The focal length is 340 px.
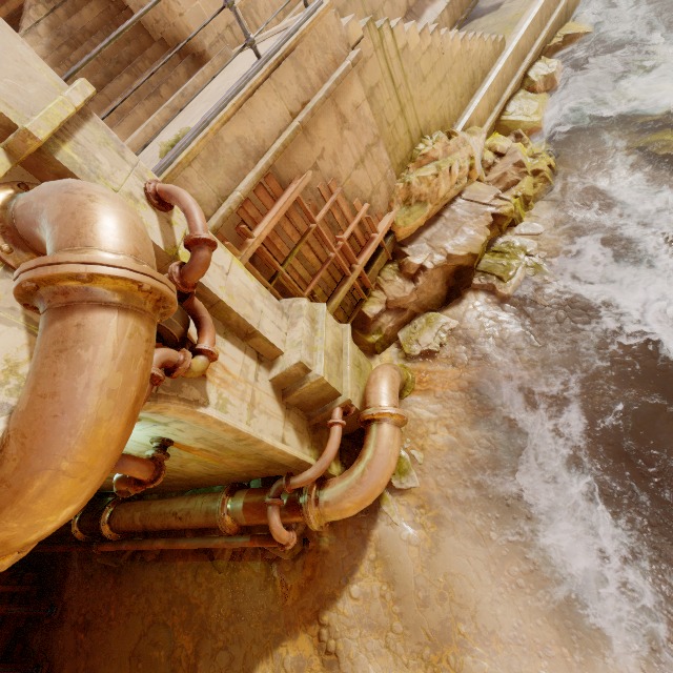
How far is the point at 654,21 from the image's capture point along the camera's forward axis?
10016mm

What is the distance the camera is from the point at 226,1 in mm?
3656

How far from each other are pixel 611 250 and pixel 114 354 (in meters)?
7.95

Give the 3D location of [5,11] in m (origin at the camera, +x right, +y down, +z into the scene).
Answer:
(-7.55, -7.43, 7.68)

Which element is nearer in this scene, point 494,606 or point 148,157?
point 494,606

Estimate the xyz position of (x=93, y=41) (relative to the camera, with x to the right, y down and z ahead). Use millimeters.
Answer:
(-4171, -5054, 5766)

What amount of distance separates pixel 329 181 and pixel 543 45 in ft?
30.6

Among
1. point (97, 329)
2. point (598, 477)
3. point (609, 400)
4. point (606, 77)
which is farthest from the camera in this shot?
point (606, 77)

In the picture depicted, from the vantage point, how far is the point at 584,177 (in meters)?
7.30

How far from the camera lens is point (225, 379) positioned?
3543 millimetres

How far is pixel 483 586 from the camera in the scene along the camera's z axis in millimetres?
4320

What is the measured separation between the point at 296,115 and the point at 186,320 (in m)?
3.44

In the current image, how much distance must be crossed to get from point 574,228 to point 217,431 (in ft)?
24.6

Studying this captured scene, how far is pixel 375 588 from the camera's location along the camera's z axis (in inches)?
185

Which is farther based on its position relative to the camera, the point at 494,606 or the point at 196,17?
the point at 196,17

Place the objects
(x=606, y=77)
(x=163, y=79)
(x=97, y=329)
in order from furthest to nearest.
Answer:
(x=606, y=77), (x=163, y=79), (x=97, y=329)

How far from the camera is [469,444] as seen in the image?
17.4 ft

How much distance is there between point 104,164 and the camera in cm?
266

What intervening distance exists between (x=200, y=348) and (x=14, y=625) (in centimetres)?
963

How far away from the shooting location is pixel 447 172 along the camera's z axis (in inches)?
264

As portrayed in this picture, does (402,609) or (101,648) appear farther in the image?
(101,648)

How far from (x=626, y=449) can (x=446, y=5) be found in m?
12.2

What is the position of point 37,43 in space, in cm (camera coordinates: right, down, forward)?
(-525, -514, 590)
